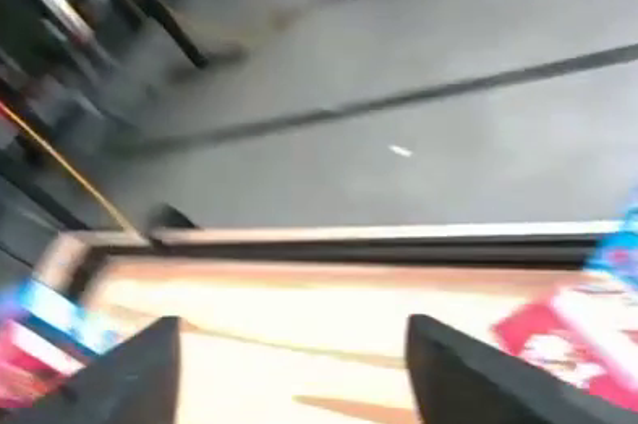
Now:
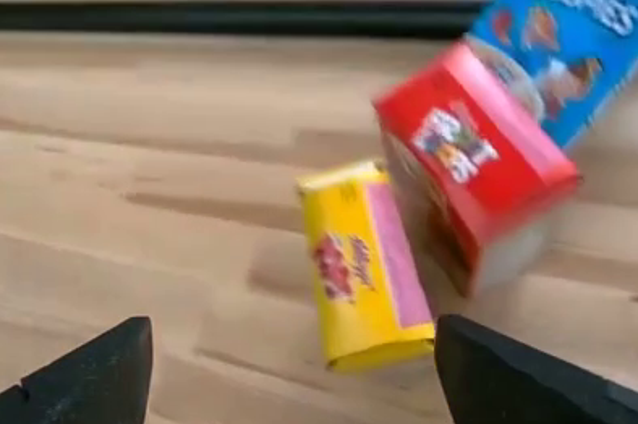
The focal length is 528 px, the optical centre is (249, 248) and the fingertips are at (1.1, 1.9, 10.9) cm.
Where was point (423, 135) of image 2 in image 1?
[530, 351]
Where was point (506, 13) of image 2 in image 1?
[619, 251]
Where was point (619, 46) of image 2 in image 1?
out of view
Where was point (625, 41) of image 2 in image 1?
out of view
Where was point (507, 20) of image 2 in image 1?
[622, 256]
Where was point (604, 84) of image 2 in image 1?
out of view
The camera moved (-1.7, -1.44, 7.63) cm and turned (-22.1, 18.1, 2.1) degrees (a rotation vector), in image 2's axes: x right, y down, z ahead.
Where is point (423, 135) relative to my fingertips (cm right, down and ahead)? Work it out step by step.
In image 1: (530, 351)
Lens distortion: small
With the camera's turn undone = (530, 351) rotated by (22.1, -18.1, -2.1) degrees = (340, 137)
Disparity in x = 340 - 423 = -83 px
Pixels from centre = 340 - 249 = 91 px
Depth = (focal length × move right - pixels from centre × move ahead) / disparity = (528 × (-1.7) - 91 × 7.63) / (-83) = (-897.6 - 694.33) / (-83) = -1591.93 / (-83) = 19.2 cm
Right of the camera = (x - centre x) × depth / focal length = (423 - 249) × 19.2 / 528 = 6.3 cm
Down from the camera = (y - centre y) × depth / focal length = (135 - 248) × 19.2 / 528 = -4.1 cm
Offset = (right, down, depth) - fingertips = (6.3, -4.1, 19.2) - (1.1, 1.9, 10.9) = (5.2, -6.0, 8.3) cm
Between the fingers? no
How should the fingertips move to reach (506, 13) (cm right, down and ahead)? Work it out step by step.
In image 1: (619, 251)
Lens distortion: small
With the camera's turn undone = (619, 251) rotated by (22.1, -18.1, -2.1) degrees = (422, 42)
Disparity in x = 422 - 506 = -84 px
Pixels from centre = 422 - 249 = 173 px
Depth = (focal length × move right - pixels from centre × move ahead) / disparity = (528 × (-1.7) - 173 × 7.63) / (-84) = (-897.6 - 1319.99) / (-84) = -2217.59 / (-84) = 26.4 cm
Right of the camera ≈ 13.0 cm
Down from the camera ≈ -11.9 cm
Offset = (right, down, depth) - fingertips = (13.0, -11.9, 26.4) - (1.1, 1.9, 10.9) = (11.9, -13.8, 15.5) cm
Between the fingers? no
